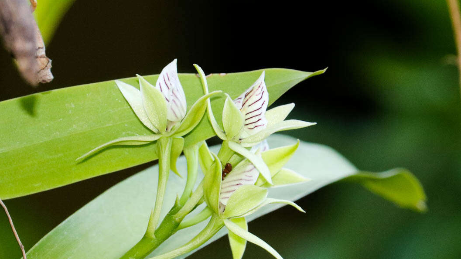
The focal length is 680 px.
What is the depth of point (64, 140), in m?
0.18
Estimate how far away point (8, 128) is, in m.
0.18
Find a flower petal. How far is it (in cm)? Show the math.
Location: (209, 105)
Edges: (196, 64), (222, 139)
Apparent size = √((222 - 196)² + (139 - 64)²) = 79 px
Physical size ≈ 2.1 cm
Depth = focal length × physical size / apparent size = 680 × 2.1 / 79 = 18.1 cm
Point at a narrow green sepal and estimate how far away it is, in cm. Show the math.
Location: (123, 142)
Edges: (76, 159), (159, 134)
Apparent size = √((159 - 76)² + (159 - 134)²) = 87 px
Physical size ≈ 2.3 cm
Depth = focal length × physical size / apparent size = 680 × 2.3 / 87 = 18.0 cm
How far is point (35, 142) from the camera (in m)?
0.18
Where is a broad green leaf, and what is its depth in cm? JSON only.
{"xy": [69, 134], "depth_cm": 18.3}
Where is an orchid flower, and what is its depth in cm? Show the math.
Location: (161, 124)
Edges: (151, 236), (165, 66)
Apparent size = √((165 - 151)² + (236 - 66)²) = 171 px
Physical size ≈ 4.5 cm
Depth = focal length × physical size / apparent size = 680 × 4.5 / 171 = 17.9 cm
